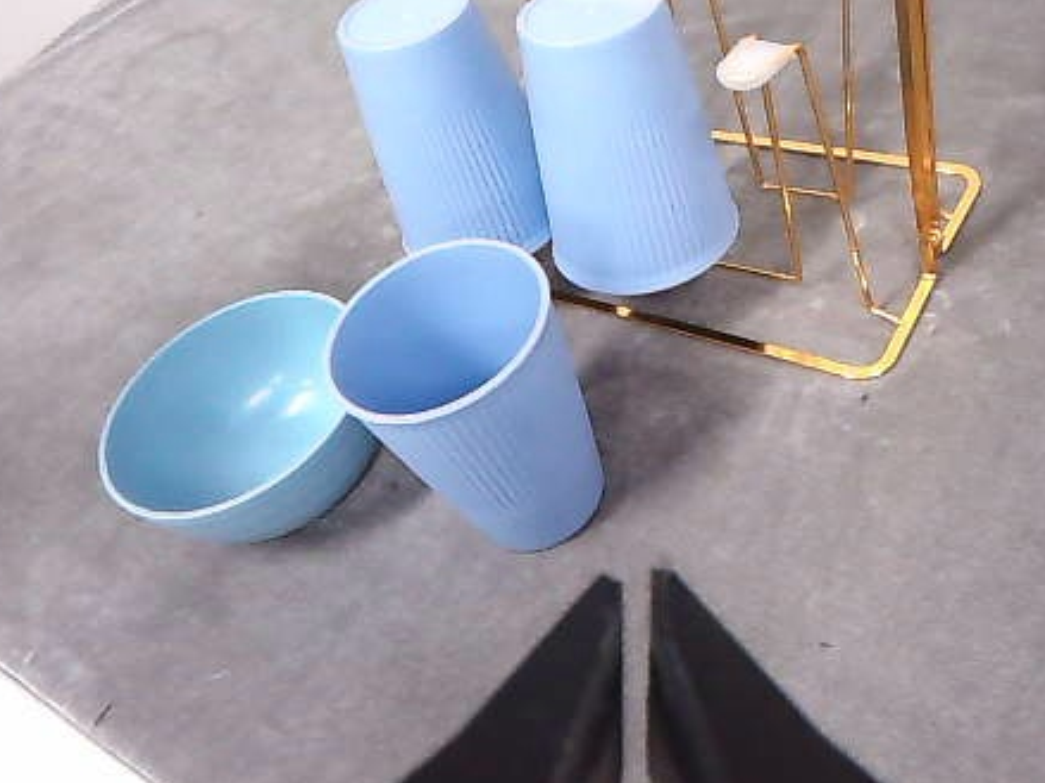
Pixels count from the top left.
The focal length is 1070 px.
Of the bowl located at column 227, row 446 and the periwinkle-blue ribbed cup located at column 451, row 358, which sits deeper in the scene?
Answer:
the bowl
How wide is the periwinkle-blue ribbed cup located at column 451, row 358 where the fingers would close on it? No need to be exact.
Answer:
~7 centimeters
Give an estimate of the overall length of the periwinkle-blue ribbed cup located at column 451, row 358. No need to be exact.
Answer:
~12 centimeters
